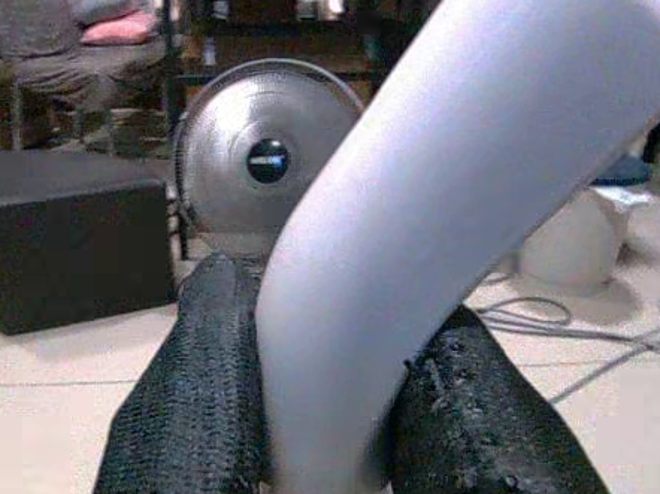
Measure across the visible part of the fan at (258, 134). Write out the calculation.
Actual size: about 40.3 cm
Edges: (196, 229), (306, 62)
Apparent size = sqrt((306 - 196)^2 + (229 - 62)^2) = 200 px
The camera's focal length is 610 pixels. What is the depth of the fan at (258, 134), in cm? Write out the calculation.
Distance = focal length * actual size / apparent size = 610 * 40.3 / 200 = 122.9 cm
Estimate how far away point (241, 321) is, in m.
0.075
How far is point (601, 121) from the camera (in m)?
0.062
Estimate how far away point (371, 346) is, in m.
0.069
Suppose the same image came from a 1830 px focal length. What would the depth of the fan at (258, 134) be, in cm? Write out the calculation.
Distance = focal length * actual size / apparent size = 1830 * 40.3 / 200 = 368.7 cm
